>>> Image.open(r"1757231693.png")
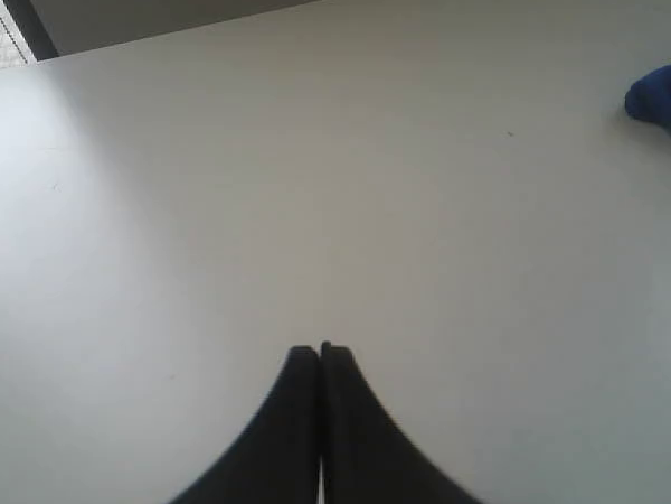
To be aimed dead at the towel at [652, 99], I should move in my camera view up.
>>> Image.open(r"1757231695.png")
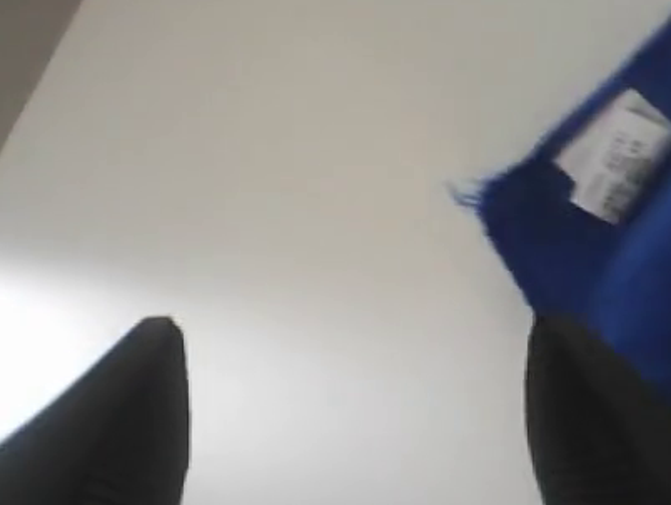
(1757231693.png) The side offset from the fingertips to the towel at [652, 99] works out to 0.212 meters to the right.
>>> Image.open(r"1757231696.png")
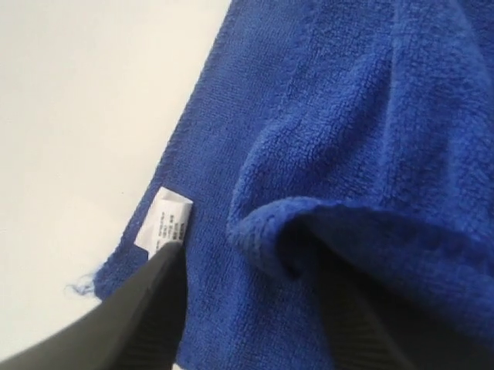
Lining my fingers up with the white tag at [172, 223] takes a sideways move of 0.030 meters to the left.
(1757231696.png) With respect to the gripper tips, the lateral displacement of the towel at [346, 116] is 0.030 meters to the right.
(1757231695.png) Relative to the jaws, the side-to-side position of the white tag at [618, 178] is 0.063 meters to the right.
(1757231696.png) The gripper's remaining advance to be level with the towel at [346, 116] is 0.015 meters.
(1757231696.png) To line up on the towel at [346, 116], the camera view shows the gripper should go up.
